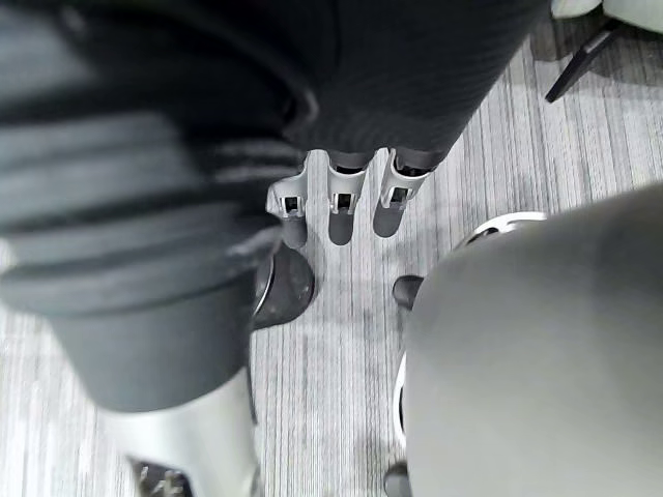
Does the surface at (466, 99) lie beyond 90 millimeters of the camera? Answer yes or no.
No

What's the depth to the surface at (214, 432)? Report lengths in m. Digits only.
0.066

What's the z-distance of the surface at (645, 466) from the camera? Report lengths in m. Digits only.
0.067

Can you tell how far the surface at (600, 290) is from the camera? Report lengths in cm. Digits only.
8.7

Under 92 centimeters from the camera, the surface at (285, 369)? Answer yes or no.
Yes

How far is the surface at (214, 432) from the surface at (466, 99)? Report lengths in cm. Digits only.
9.1

